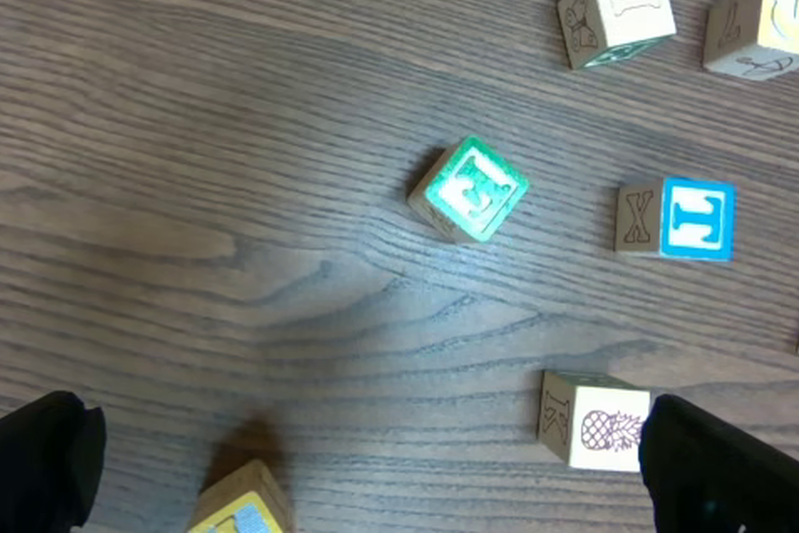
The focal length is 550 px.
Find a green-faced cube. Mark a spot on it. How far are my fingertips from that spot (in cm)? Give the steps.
Where the fingertips would meet: pixel (348, 426), depth ≈ 9.5 cm
Green-faced cube: pixel (469, 191), depth ≈ 20.1 cm
Ahead = object depth - fingertip depth = 20.1 - 9.5 = 10.6 cm
Right of the fingertips ≈ 4.4 cm
Down from the fingertips ≈ -4.9 cm
Total distance = sqrt(ahead^2 + right^2 + down^2) = sqrt(10.6^2 + 4.4^2 + (-4.9)^2) = 12.5 cm
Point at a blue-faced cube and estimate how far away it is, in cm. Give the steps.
Pixel: (674, 212)
Edges: (672, 257), (678, 179)
Size in the image = sqrt((678 - 672)^2 + (257 - 179)^2) = 78 px
True size ≈ 3.1 cm
Distance from the camera = focal length * true size / size in the image = 550 * 3.1 / 78 = 21.9 cm
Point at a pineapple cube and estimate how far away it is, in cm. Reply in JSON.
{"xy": [595, 408], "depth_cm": 20.3}
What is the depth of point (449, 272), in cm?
23.1
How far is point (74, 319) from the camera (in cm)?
21.4
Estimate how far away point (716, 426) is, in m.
0.078
